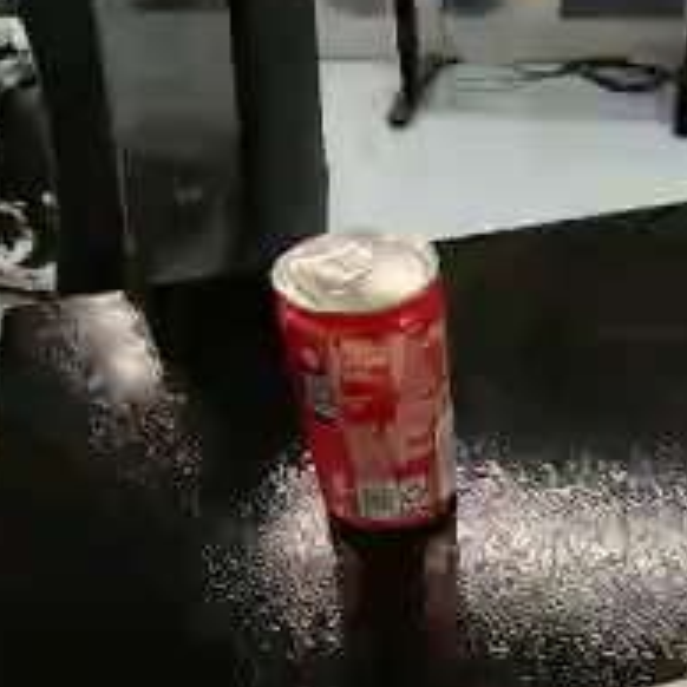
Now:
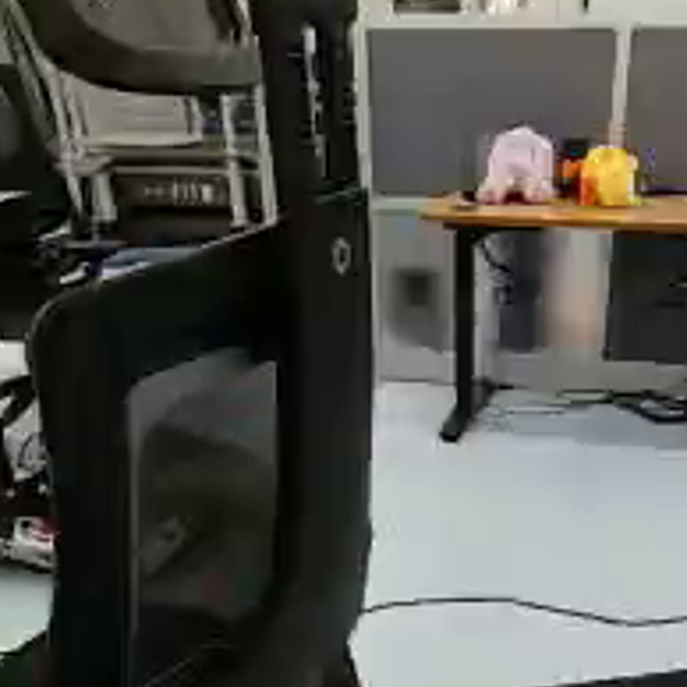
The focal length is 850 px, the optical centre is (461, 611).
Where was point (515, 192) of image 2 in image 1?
out of view
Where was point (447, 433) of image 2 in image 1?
[395, 118]
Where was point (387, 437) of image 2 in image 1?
[334, 122]
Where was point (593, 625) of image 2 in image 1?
hidden
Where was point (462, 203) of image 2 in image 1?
out of view
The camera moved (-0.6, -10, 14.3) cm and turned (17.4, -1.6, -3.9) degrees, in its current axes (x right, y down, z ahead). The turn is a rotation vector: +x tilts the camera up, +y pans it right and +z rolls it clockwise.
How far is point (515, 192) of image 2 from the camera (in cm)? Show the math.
In image 1: out of view, so can't triangulate
Depth by eye: about 249.1 cm
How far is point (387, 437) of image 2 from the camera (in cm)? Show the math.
In image 1: (334, 122)
Lens distortion: small
Without the rotation = (334, 122) rotated by (-17.4, 1.6, 3.9) degrees = (393, 418)
Disparity in y = 418 - 437 = -19 px
Pixels from centre = 418 - 611 = -193 px
Depth = (focal length * move down - pixels from centre * move ahead) / disparity = (850 * (-10) - (-193) * 14.3) / (-19) = (-8500 - (-2759.9)) / (-19) = -5740.1 / (-19) = 302.1 cm
